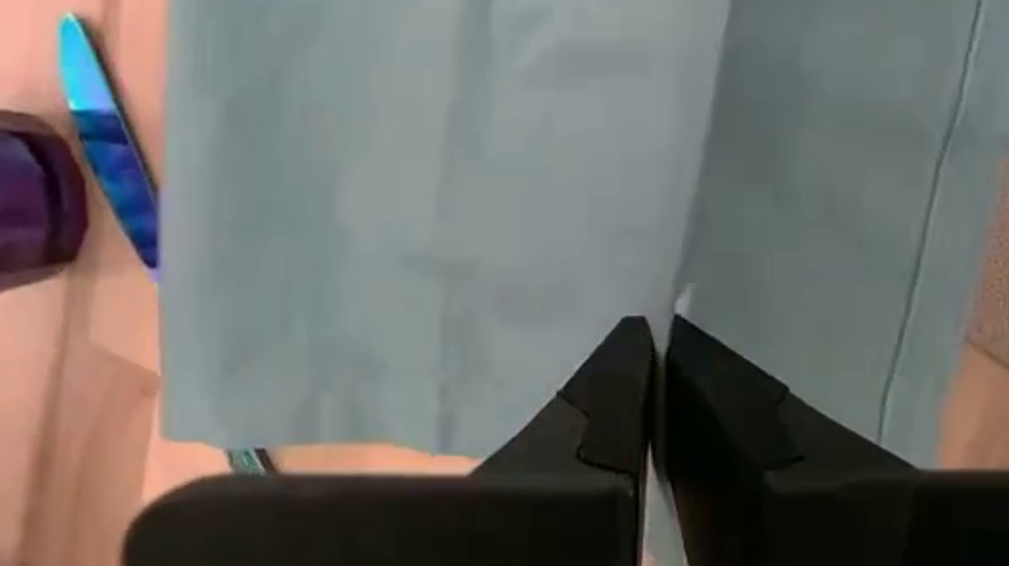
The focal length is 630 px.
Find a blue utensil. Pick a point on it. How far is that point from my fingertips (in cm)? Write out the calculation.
Where the fingertips would meet: at (651, 343), depth ≈ 11.0 cm
Blue utensil: at (106, 143), depth ≈ 21.5 cm
Ahead = object depth − fingertip depth = 21.5 − 11.0 = 10.5 cm
Right of the fingertips ≈ -18.0 cm
Down from the fingertips ≈ -5.1 cm
Straight-line distance = √(ahead² + right² + down²) = √(10.5² + (-18.0)² + (-5.1)²) = 21.5 cm
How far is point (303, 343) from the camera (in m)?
0.20
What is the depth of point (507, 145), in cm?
17.7
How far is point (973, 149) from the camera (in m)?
0.15
